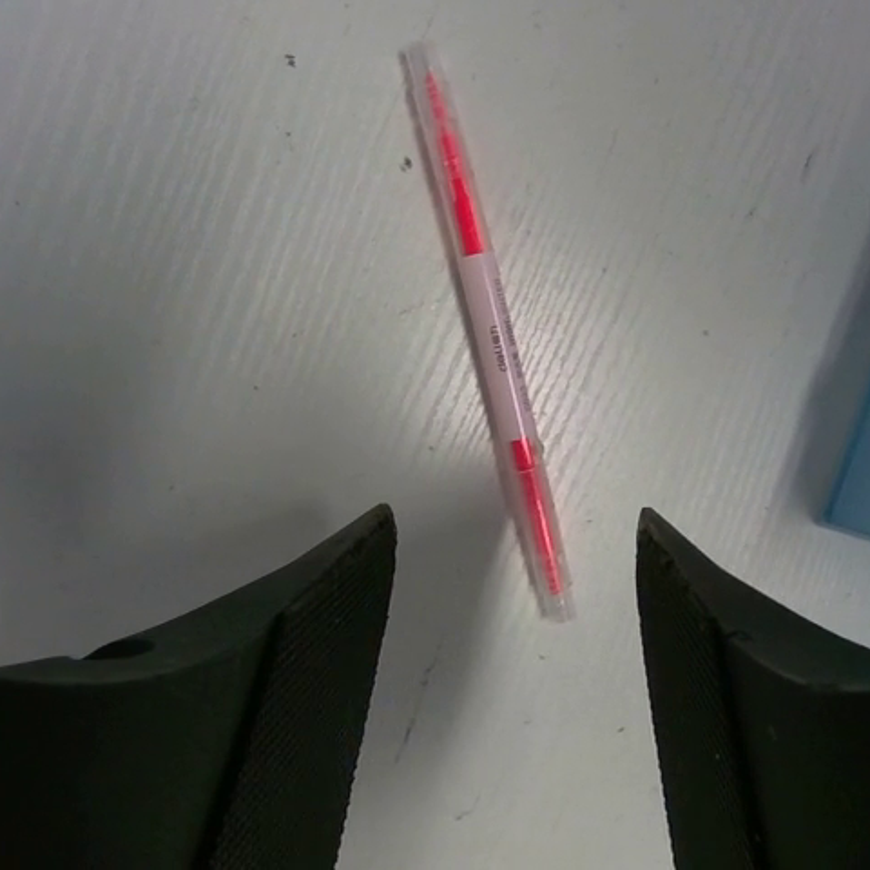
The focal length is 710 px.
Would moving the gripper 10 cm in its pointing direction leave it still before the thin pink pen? nope
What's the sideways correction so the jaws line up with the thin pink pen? left: 0.8 cm
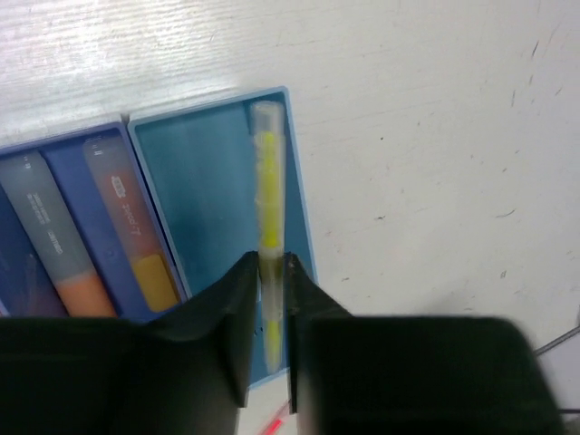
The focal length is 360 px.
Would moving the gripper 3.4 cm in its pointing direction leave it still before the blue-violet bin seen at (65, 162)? yep
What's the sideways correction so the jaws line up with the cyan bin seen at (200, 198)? left: 5.1 cm
